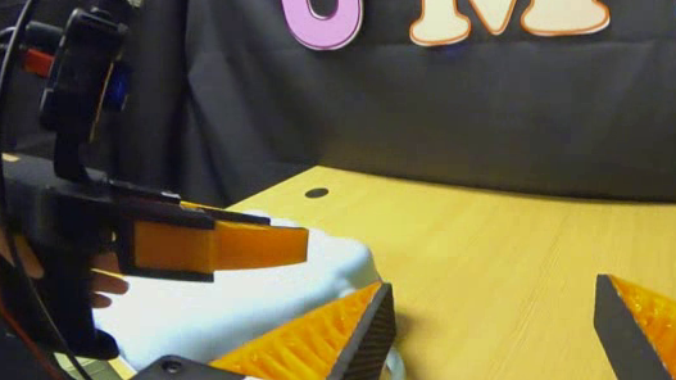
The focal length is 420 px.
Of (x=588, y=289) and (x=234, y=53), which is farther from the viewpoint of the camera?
(x=234, y=53)

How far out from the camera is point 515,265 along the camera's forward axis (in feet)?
1.923

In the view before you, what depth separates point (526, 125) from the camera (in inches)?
27.61

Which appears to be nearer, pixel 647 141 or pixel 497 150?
pixel 647 141

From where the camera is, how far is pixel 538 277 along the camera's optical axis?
54.2 centimetres

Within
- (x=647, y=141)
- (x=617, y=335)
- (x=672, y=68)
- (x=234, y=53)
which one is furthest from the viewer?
(x=234, y=53)

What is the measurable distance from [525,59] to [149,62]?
1051mm

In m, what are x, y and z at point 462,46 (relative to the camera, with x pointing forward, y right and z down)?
(0.703, 0.225, -0.304)

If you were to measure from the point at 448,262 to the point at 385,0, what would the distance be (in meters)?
0.586

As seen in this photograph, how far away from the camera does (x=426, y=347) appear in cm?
48.3

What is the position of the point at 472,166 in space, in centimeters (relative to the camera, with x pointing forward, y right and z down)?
(82.0, 27.7, -5.3)

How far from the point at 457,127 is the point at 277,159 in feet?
1.936

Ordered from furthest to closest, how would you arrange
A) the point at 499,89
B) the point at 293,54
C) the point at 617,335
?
the point at 293,54, the point at 499,89, the point at 617,335

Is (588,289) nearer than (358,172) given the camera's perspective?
Yes

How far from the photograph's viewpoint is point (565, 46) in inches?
23.12

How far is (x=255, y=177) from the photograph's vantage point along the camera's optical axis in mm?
1275

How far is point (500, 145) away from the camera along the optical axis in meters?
0.755

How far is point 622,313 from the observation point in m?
0.107

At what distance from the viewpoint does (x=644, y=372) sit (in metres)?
0.078

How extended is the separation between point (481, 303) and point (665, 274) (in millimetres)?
274

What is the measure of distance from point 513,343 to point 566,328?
0.071 metres

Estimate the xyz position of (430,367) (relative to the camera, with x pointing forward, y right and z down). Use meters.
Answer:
(0.450, 0.088, 0.246)

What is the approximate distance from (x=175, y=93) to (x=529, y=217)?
3.514 feet
